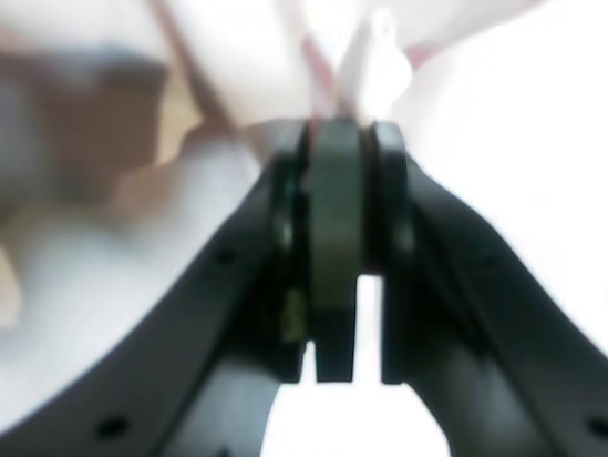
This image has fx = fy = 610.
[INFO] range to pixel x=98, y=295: 17.7cm
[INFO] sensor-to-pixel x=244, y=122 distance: 15.9cm
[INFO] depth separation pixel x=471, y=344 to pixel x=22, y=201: 8.7cm
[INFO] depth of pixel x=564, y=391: 6.1cm
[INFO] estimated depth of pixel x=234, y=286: 8.1cm
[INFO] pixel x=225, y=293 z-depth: 8.0cm
